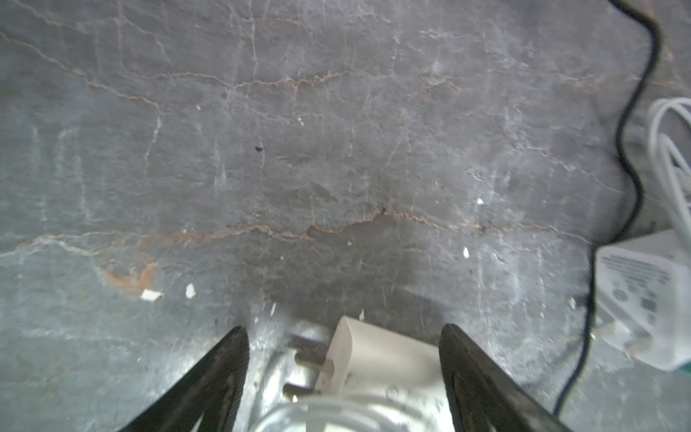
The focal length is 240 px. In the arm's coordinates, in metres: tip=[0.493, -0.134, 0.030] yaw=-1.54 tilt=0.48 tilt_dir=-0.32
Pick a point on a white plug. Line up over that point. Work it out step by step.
White plug: pixel (377, 359)
Spot straight below the gripper: (343, 344)
Error right in the picture: about 0.011 m
Error up in the picture: about -0.001 m
Picture right, in the arm's axes = (cos(yaw), sin(yaw)) = (cos(-1.54), sin(-1.54)) = (0.031, -1.000)
Picture up, in the arm's axes = (-sin(yaw), cos(yaw)) = (1.000, 0.031)
Move = error right * picture right + error up * picture up = 0.011 * (0.031, -1.000) + (-0.001) * (1.000, 0.031) = (-0.001, -0.011) m
Target = tip + move = (0.493, -0.134) + (-0.001, -0.011) = (0.492, -0.145) m
Length of the move = sqrt((-0.001)^2 + (-0.011)^2) = 0.011 m
Lined up before the move (within 0.02 m)? 0.011 < 0.02, so yes
